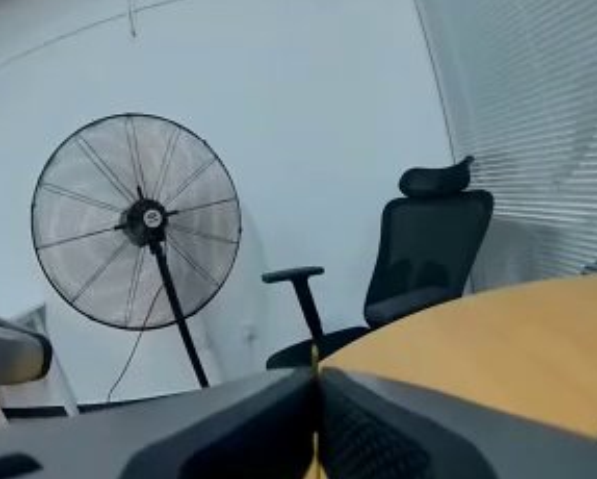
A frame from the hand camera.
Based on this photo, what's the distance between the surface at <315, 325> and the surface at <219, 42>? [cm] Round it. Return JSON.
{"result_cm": 135}

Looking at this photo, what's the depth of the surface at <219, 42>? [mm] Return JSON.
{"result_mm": 1320}

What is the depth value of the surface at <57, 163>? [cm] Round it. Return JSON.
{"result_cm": 89}

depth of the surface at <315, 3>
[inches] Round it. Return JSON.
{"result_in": 51}

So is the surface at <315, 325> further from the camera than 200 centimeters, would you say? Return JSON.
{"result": false}

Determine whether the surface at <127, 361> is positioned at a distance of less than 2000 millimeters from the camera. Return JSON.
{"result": true}

